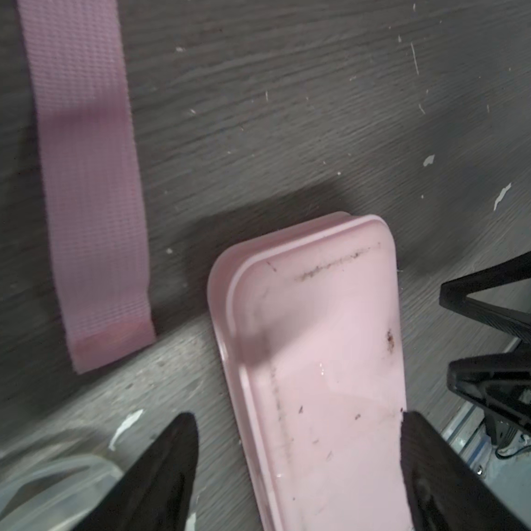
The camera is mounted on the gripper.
L/R of the pink webbing strap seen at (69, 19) w.r.t. gripper:
left
the pink pencil case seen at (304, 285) forward separation from fingertips along the approach axis:
4.1 cm
the pink webbing strap offset from the fingertips along pointing direction:
5.2 cm
the pink pencil case offset above or below gripper aim (wrist camera):
2.5 cm up
vertical error from the gripper axis to the pink webbing strap, wrist view:
10.5 cm up
TCP lateral offset to the pink pencil case:
0.6 cm to the right
